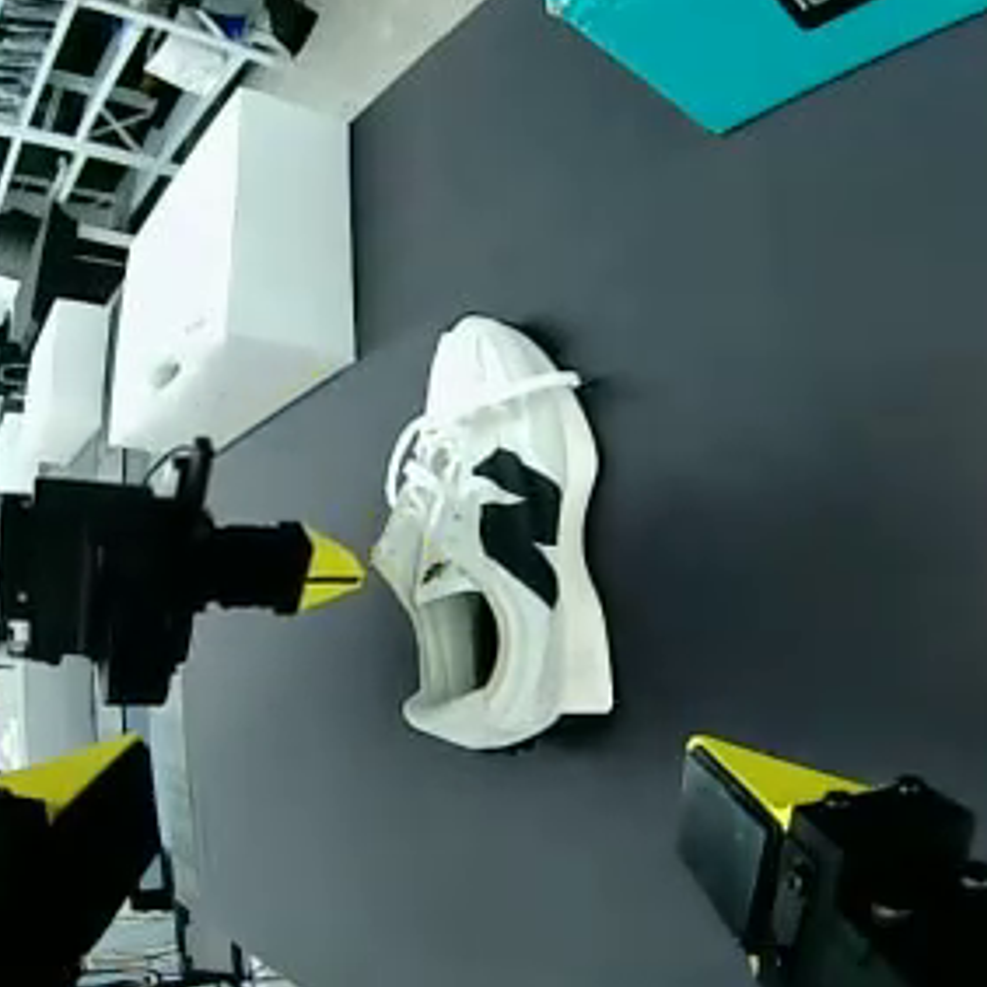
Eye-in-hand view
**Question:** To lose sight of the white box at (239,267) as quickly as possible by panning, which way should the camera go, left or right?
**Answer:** Right

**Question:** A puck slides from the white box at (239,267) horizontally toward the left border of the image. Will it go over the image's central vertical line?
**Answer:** No

